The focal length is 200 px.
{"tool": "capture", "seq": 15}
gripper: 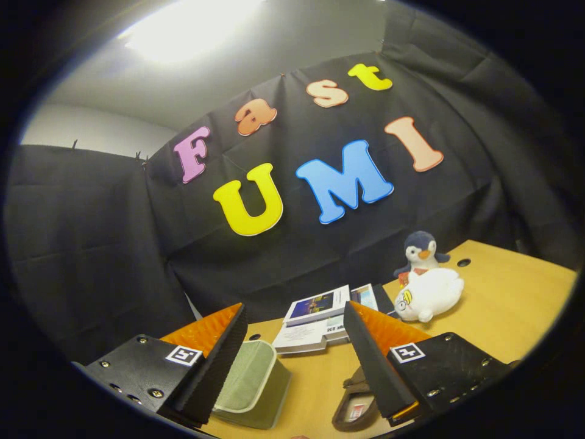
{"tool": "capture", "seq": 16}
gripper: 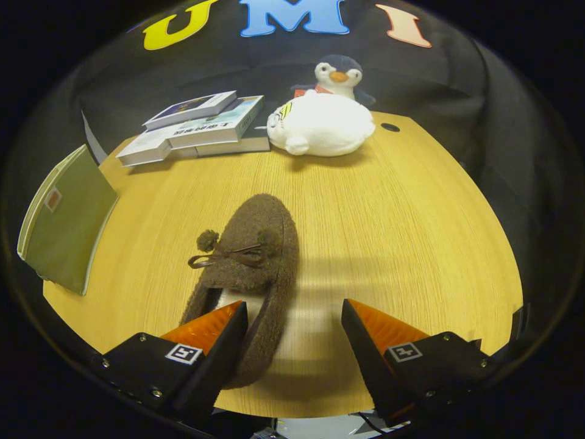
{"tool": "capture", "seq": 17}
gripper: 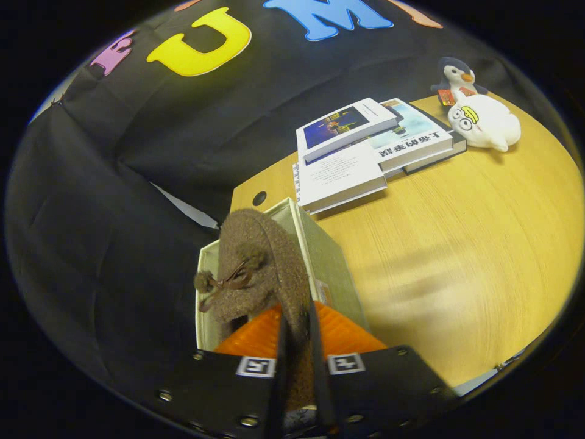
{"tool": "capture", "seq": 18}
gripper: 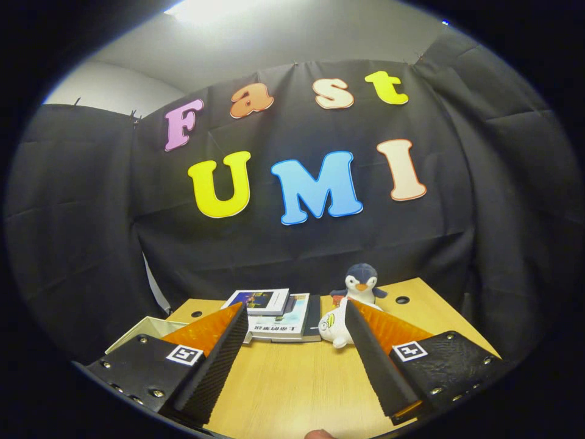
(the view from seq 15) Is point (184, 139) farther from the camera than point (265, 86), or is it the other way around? I'd go with point (184, 139).
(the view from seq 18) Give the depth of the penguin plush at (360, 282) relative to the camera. Close to 53.5 cm.
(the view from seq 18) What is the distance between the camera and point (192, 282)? 95.2 cm.
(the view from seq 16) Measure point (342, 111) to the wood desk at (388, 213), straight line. approx 20.2 cm
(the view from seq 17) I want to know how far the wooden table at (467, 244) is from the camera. The depth is 22.6 cm.
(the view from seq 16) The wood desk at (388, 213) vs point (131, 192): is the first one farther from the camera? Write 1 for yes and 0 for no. 0
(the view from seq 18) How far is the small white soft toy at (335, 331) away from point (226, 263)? Around 65.2 cm, point to point.
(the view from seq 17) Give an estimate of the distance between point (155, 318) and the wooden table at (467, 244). It's about 96.9 cm.
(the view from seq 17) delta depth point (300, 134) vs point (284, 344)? I'd say 40.6 cm.
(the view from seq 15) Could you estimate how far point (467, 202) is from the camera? It's roughly 61.9 cm from the lens.
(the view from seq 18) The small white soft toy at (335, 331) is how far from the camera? Roughly 44.5 cm.
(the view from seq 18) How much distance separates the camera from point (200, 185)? About 88.8 cm.
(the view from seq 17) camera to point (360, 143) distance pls Its depth is about 37.8 cm.
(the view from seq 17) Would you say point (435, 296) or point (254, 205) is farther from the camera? I'd go with point (254, 205).
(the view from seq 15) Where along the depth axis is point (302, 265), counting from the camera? It's about 87.4 cm away.
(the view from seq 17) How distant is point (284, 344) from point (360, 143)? 41.9 cm
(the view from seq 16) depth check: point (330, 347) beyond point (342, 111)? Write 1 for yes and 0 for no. 0
